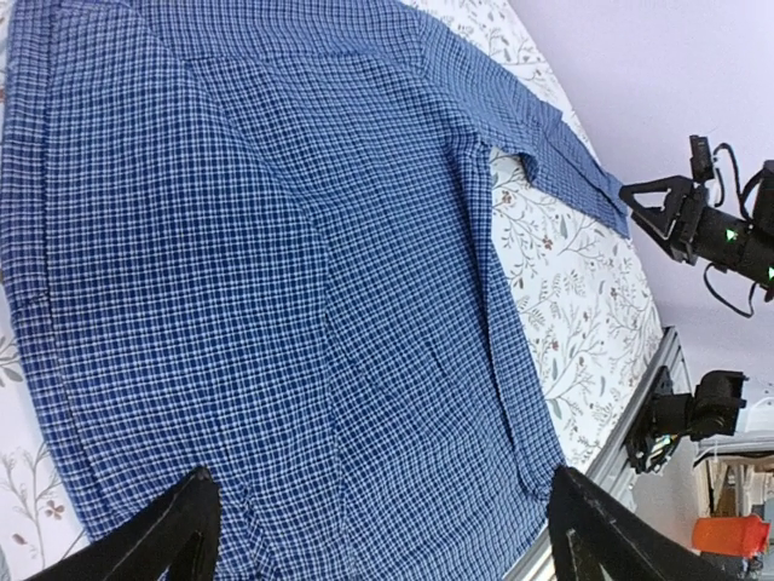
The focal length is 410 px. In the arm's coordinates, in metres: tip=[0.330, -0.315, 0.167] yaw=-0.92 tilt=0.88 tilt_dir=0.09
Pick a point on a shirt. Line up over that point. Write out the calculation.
Shirt: at (256, 285)
Going straight down, the gripper lands at: (240, 434)
Gap right in the image ≈ 0.006 m
Gap up in the image ≈ 0.089 m
Image right, in the arm's axes = (cos(yaw), sin(yaw)) = (cos(-0.92), sin(-0.92)) = (0.606, -0.796)
Image up, in the arm's axes = (-sin(yaw), cos(yaw)) = (0.796, 0.606)
Move = gap right × image right + gap up × image up = 0.006 × (0.606, -0.796) + 0.089 × (0.796, 0.606) = (0.074, 0.049) m
Goal = tip + move = (0.330, -0.315) + (0.074, 0.049) = (0.404, -0.266) m
Length of the move = √(0.074² + 0.049²) = 0.089 m
Lined up to begin with (within 0.02 m)? 0.089 ≥ 0.02, so no
